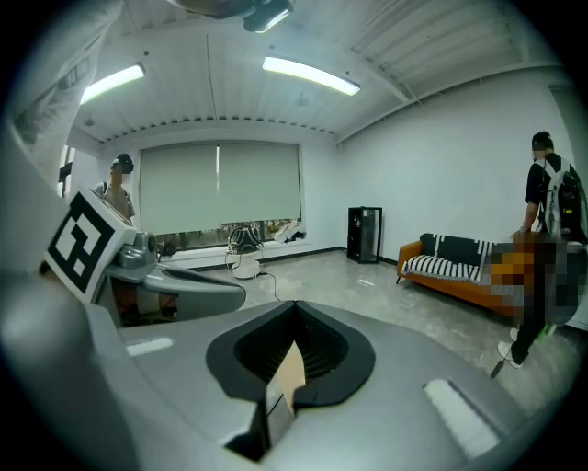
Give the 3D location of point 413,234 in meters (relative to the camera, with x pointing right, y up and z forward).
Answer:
(1.826, -0.003, 1.763)

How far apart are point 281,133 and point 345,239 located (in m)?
2.738

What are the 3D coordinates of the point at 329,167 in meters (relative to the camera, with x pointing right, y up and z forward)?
(0.785, 1.525, 2.988)

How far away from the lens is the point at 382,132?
6.242 feet

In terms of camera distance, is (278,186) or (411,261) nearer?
(411,261)

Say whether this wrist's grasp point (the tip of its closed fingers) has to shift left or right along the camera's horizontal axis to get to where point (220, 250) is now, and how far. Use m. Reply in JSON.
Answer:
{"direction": "left", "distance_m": 1.418}

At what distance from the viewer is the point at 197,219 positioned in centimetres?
238.4

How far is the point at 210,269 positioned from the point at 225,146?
2409 mm

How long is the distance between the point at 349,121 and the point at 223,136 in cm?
255.3

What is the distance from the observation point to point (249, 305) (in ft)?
4.618

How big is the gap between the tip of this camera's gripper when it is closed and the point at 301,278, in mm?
2022

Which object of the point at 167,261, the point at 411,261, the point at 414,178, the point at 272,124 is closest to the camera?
the point at 411,261

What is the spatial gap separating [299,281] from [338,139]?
125.77 inches

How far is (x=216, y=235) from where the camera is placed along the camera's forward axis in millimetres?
2594

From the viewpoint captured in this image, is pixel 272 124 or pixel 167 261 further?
pixel 272 124

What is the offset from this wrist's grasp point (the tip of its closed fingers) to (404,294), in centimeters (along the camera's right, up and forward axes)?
(128.7, -66.1, 119.8)

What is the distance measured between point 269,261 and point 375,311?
2.125m

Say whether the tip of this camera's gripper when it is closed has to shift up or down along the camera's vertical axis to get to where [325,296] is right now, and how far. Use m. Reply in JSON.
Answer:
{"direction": "down", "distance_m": 0.678}

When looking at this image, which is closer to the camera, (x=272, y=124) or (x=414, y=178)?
(x=414, y=178)

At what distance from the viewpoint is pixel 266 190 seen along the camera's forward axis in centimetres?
277.3

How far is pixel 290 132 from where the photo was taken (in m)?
2.521

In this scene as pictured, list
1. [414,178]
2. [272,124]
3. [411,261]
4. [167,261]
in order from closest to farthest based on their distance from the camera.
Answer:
[411,261] → [414,178] → [167,261] → [272,124]

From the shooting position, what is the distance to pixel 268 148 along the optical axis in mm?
2626

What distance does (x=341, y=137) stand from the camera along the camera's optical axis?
8.958 feet

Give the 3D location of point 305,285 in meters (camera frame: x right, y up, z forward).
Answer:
(0.137, -0.703, 1.818)

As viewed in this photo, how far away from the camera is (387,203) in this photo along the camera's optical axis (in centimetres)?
214.4

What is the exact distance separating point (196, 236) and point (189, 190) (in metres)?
0.913
